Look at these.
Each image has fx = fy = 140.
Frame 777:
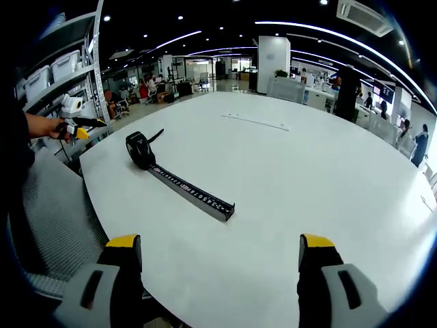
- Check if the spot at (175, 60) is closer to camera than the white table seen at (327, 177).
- no
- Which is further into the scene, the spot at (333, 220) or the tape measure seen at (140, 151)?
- The tape measure seen at (140, 151) sits farther back.
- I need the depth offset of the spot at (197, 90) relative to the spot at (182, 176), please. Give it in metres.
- Approximately 4.508 meters.
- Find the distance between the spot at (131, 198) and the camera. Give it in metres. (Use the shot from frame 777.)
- The spot at (131, 198) sits about 0.259 meters away.
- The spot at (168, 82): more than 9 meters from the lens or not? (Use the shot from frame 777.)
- no
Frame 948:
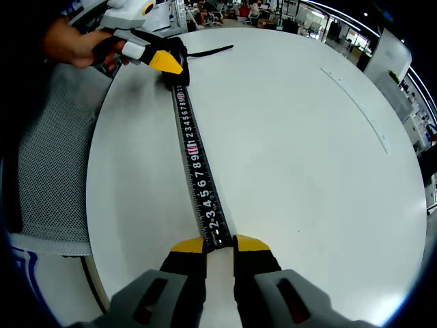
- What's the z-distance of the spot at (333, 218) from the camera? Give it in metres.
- Close to 0.126 meters.
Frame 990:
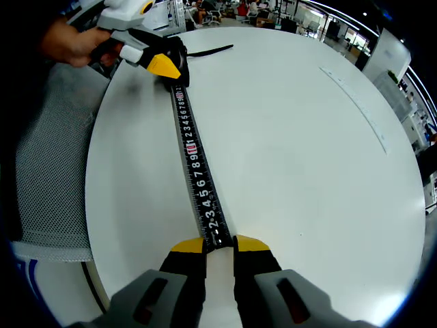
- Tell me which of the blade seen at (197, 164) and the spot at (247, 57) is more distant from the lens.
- The more distant is the spot at (247, 57).
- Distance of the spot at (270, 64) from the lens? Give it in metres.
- Roughly 0.246 meters.
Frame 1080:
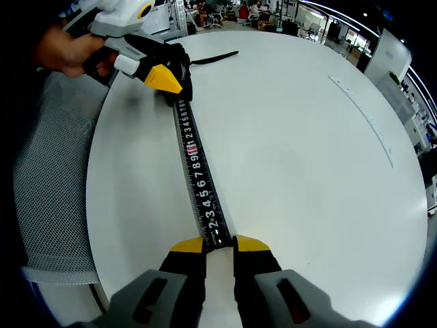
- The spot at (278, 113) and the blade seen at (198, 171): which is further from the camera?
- The more distant is the spot at (278, 113).
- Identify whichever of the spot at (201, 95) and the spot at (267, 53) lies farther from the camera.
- My answer is the spot at (267, 53).
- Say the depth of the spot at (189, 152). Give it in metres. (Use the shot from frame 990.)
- 0.152 meters from the camera.
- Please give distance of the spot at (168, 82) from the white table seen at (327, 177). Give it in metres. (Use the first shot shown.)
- About 5.064 meters.
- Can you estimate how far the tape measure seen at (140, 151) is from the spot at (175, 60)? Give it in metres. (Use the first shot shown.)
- Best guess: 6.588 meters.
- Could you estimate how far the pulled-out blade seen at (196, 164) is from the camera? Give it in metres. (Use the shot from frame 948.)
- The pulled-out blade seen at (196, 164) sits about 0.144 meters away.
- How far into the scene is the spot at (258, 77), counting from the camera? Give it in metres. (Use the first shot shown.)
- It's 4.539 meters away.
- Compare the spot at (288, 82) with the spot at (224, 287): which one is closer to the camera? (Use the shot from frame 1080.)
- Should be the spot at (224, 287).
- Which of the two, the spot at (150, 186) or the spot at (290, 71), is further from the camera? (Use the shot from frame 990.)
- That's the spot at (290, 71).
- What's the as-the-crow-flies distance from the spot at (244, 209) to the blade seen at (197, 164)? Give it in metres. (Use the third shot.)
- About 0.065 meters, straight-line.
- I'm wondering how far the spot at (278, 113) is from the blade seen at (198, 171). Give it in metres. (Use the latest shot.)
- Close to 0.143 meters.
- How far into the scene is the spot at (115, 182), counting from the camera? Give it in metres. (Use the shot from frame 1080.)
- About 0.152 meters.
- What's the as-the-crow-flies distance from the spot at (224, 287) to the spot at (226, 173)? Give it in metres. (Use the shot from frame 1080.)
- Estimated: 0.121 meters.
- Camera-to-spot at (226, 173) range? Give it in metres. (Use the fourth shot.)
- Estimated at 0.153 meters.
